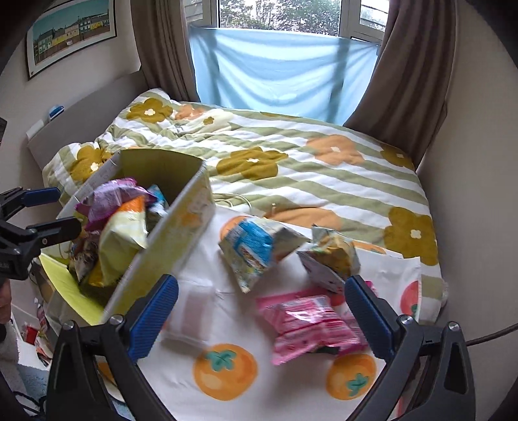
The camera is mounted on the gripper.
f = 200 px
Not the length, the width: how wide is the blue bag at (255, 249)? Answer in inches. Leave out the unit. 4.6
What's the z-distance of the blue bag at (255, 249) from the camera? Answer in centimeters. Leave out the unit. 31.6
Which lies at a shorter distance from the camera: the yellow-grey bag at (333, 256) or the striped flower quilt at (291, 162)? yellow-grey bag
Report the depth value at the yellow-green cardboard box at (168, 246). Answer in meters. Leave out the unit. 0.293
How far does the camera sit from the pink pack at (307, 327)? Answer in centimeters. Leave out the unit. 23.6
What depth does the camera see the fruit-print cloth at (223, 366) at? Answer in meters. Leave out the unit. 0.261
